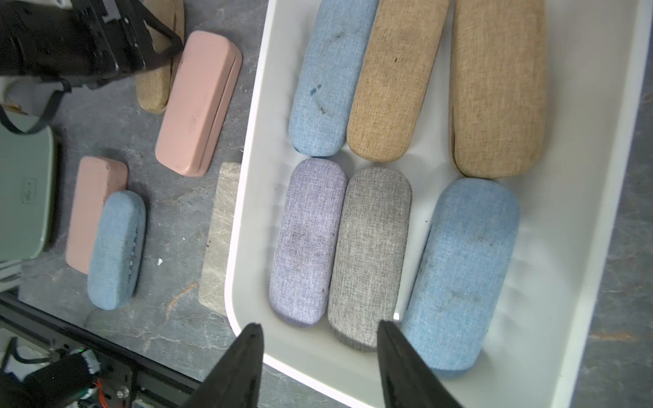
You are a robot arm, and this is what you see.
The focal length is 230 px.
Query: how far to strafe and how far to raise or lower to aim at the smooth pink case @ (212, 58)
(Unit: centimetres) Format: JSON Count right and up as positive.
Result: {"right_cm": -13.1, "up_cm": 11.0}
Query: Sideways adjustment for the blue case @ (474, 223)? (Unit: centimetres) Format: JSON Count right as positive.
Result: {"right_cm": 11.9}
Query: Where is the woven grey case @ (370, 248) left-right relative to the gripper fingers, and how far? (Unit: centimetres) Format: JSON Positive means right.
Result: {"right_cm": 4.2}
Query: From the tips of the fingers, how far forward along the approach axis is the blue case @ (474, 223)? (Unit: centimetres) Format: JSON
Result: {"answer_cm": 9.1}
